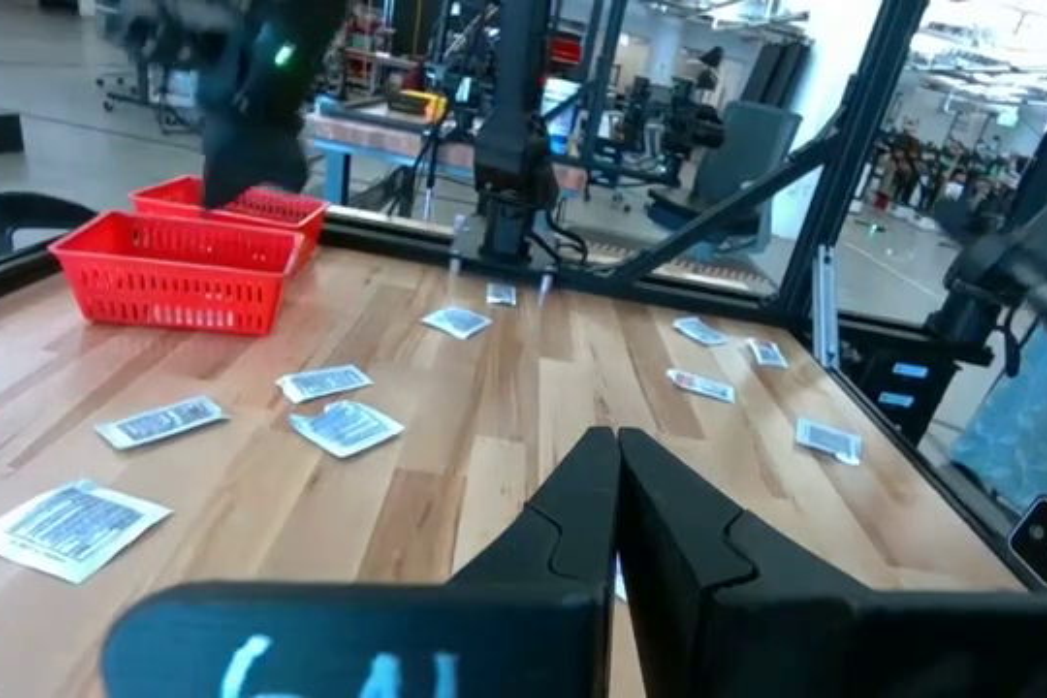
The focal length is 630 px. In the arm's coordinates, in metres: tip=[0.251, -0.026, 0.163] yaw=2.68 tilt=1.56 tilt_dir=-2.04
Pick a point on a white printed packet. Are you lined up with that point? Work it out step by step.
White printed packet: pixel (68, 530)
Where the gripper would land if lowered vertically: below the image
Error right in the image ≈ -0.215 m
Error up in the image ≈ 0.149 m
Image right, in the arm's axes = (cos(yaw), sin(yaw)) = (cos(2.68), sin(2.68)) = (-0.895, 0.445)
Image up, in the arm's axes = (-sin(yaw), cos(yaw)) = (-0.445, -0.895)
Move = error right × image right + error up × image up = -0.215 × (-0.895, 0.445) + 0.149 × (-0.445, -0.895) = (0.126, -0.229) m
Goal = tip + move = (0.251, -0.026) + (0.126, -0.229) = (0.377, -0.255) m
Distance to move = √(0.126² + (-0.229)²) = 0.261 m
Lined up (within 0.02 m)? 0.261 ≥ 0.02, so no
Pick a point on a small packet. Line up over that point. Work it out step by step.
Small packet: pixel (163, 423)
Where the gripper would land if lowered vertically: below the image
Error right in the image ≈ -0.225 m
Error up in the image ≈ 0.242 m
Image right, in the arm's axes = (cos(yaw), sin(yaw)) = (cos(2.68), sin(2.68)) = (-0.895, 0.445)
Image up, in the arm's axes = (-sin(yaw), cos(yaw)) = (-0.445, -0.895)
Move = error right × image right + error up × image up = -0.225 × (-0.895, 0.445) + 0.242 × (-0.445, -0.895) = (0.094, -0.317) m
Goal = tip + move = (0.251, -0.026) + (0.094, -0.317) = (0.345, -0.343) m
Distance to move = √(0.094² + (-0.317)²) = 0.331 m
Lined up before the move (within 0.02 m)? 0.331 ≥ 0.02, so no
